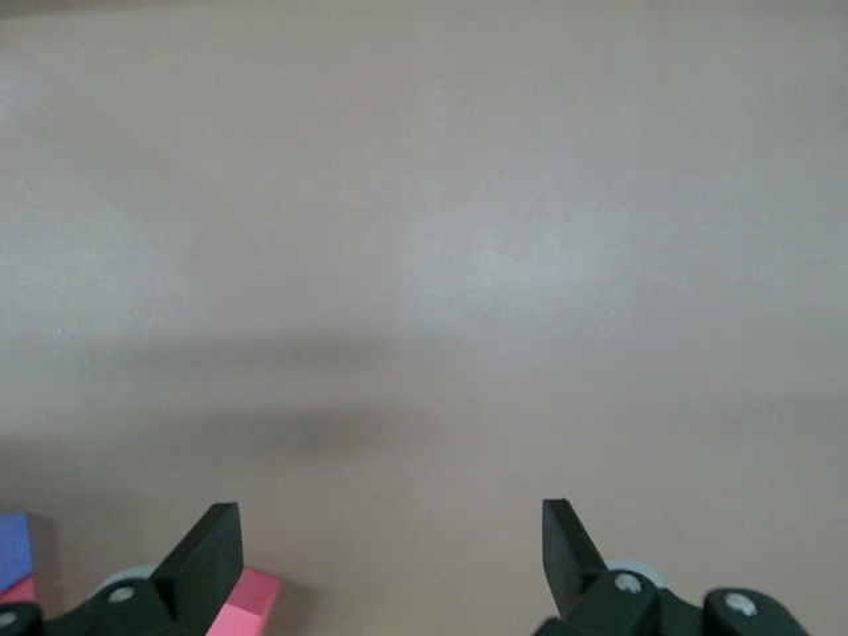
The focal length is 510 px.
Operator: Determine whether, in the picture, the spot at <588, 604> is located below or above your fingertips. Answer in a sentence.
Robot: In the picture, the spot at <588, 604> is below the fingertips.
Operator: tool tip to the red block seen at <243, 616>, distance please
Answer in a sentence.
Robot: The distance from the fingertips to the red block seen at <243, 616> is 38 cm.
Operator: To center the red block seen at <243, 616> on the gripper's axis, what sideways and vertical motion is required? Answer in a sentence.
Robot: It's 15 cm left and 23 cm down in the gripper's frame.
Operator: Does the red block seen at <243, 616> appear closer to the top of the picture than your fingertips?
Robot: No.
